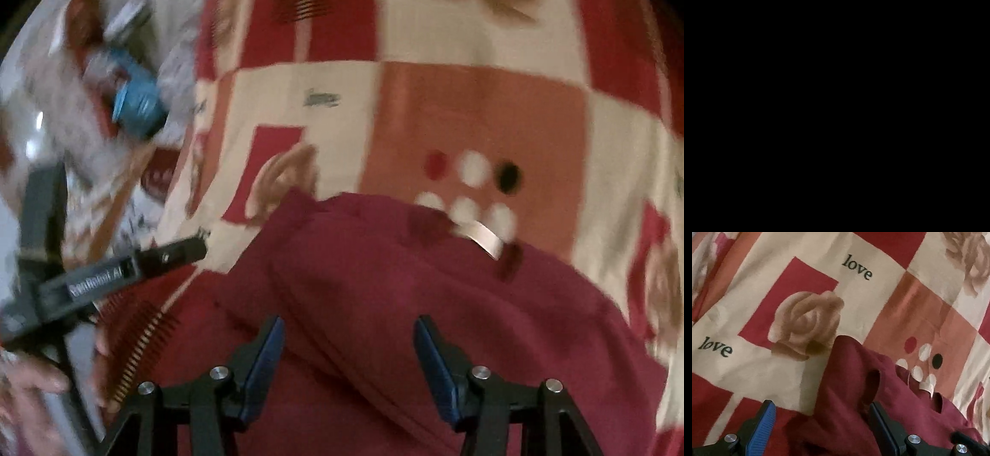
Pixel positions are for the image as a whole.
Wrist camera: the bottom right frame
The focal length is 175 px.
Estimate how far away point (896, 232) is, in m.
0.23
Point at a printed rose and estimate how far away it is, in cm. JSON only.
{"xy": [806, 324], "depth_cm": 26.7}
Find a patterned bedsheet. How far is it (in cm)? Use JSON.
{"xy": [795, 270], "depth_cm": 25.0}
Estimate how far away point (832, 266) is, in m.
0.26
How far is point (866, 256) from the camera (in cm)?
25.9
